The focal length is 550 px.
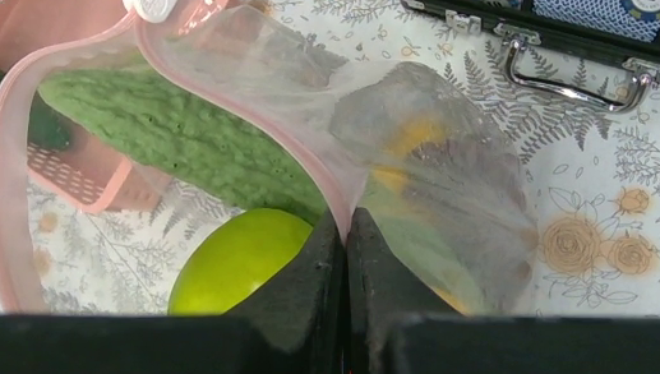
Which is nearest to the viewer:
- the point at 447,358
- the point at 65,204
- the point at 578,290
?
the point at 447,358

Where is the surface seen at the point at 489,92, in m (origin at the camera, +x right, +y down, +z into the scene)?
(0.128, -0.076, 0.435)

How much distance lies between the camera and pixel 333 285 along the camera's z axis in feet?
0.317

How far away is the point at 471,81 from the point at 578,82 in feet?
0.270

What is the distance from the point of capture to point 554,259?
15.94 inches

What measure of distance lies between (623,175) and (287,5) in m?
0.315

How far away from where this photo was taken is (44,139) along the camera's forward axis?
1.644 feet

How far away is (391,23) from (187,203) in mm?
237

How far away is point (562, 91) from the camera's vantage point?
1.352 feet

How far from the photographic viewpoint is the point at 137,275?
493mm

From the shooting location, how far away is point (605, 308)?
0.391 metres

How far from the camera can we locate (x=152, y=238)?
49.4cm

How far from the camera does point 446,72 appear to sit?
448 mm

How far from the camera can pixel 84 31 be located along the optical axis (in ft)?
1.797

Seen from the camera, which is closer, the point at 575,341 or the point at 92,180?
the point at 575,341

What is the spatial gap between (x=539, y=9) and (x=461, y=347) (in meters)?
0.434

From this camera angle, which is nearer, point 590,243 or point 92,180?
point 590,243

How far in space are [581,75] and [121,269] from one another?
419 mm

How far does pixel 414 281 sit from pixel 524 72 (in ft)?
1.250

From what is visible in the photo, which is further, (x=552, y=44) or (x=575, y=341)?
(x=552, y=44)

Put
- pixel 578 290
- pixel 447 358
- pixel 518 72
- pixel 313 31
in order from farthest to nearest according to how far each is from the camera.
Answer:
pixel 313 31 > pixel 518 72 > pixel 578 290 > pixel 447 358

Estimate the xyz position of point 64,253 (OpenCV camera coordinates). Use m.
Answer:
(-0.242, 0.060, 0.516)

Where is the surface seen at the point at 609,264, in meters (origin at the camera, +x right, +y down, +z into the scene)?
(0.202, 0.056, 0.394)
